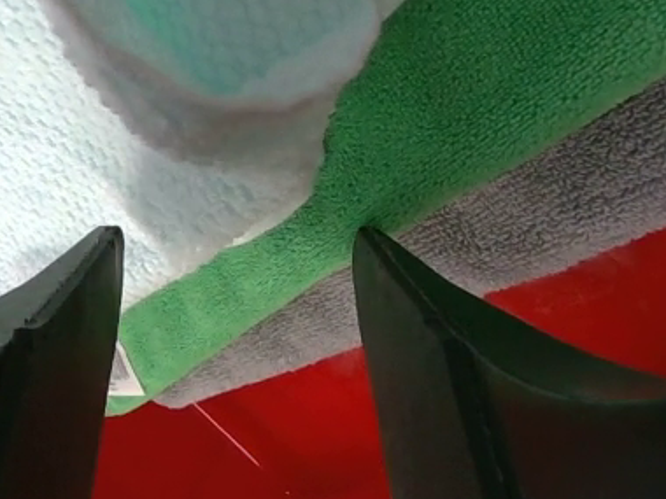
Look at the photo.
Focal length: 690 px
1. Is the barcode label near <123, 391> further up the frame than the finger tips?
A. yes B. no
B. no
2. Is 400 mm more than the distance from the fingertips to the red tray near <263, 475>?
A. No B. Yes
B. Yes
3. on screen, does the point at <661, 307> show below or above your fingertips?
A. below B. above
A. below
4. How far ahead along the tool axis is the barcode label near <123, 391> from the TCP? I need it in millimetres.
11 mm
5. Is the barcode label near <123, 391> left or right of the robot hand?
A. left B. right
A. left
